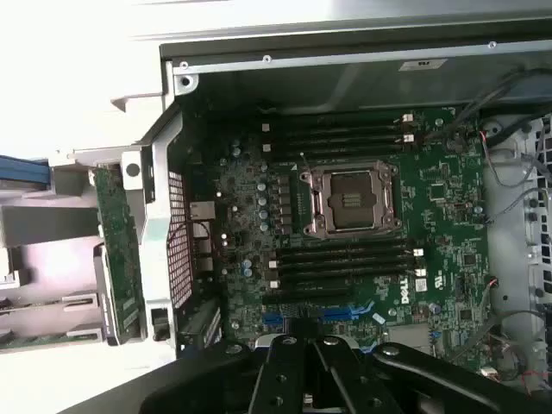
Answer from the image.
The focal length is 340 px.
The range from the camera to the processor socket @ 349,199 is 35.6cm.
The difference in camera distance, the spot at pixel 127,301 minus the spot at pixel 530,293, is -6.1cm.
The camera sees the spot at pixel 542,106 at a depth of 37.1cm.
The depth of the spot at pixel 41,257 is 35.9cm.
